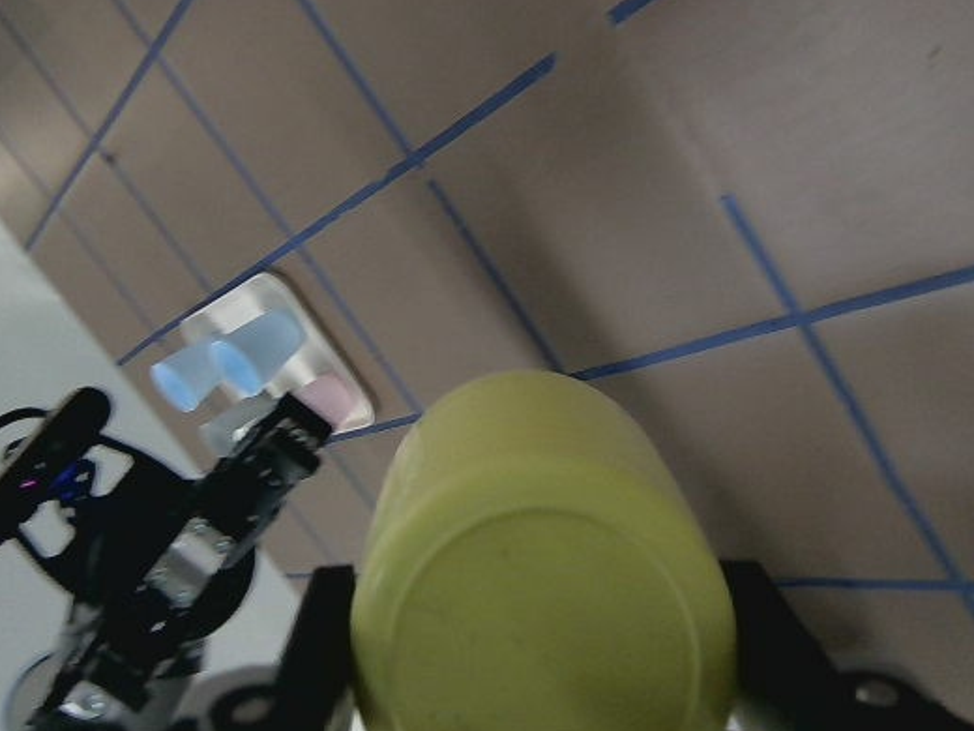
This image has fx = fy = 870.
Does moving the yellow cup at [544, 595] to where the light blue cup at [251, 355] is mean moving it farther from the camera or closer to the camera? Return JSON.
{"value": "farther"}
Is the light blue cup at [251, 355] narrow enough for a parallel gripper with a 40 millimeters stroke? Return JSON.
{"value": false}
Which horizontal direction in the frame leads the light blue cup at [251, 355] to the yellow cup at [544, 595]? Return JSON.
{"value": "right"}
